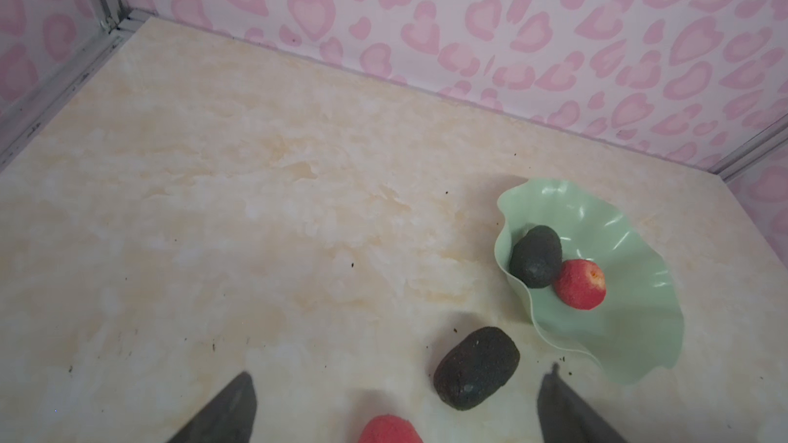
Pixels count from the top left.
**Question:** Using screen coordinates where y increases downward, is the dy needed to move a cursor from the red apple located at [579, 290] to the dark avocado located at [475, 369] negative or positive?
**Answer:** positive

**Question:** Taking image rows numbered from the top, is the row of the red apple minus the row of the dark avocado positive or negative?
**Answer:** negative

